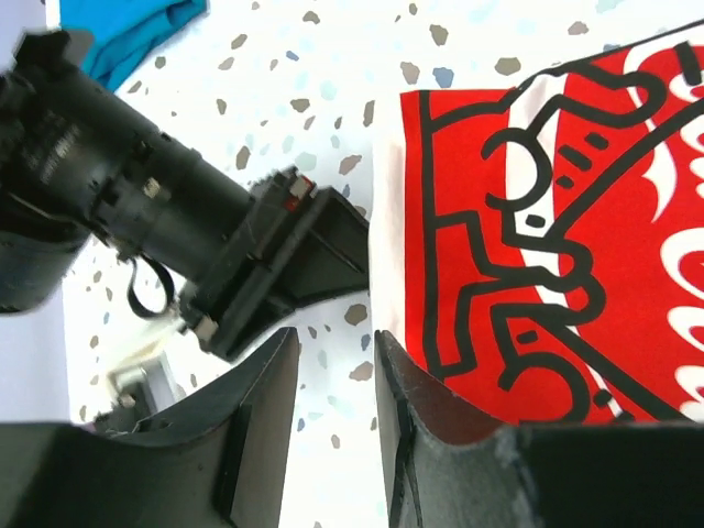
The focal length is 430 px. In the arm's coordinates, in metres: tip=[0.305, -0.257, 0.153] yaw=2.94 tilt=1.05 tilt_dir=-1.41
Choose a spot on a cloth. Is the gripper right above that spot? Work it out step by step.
Cloth: at (128, 28)
Going straight down, the gripper lands at: (434, 329)
Error right in the image ≈ -0.312 m
Error up in the image ≈ 0.285 m
Image right, in the arm's axes = (cos(yaw), sin(yaw)) = (cos(2.94), sin(2.94)) = (-0.980, 0.200)
Image up, in the arm's axes = (-sin(yaw), cos(yaw)) = (-0.200, -0.980)
Move = error right * image right + error up * image up = -0.312 * (-0.980, 0.200) + 0.285 * (-0.200, -0.980) = (0.249, -0.342) m
New position = tip + move = (0.305, -0.257) + (0.249, -0.342) = (0.554, -0.599) m
Distance to move = sqrt(0.249^2 + (-0.342)^2) = 0.423 m
Lined up (within 0.02 m)? 0.423 >= 0.02, so no
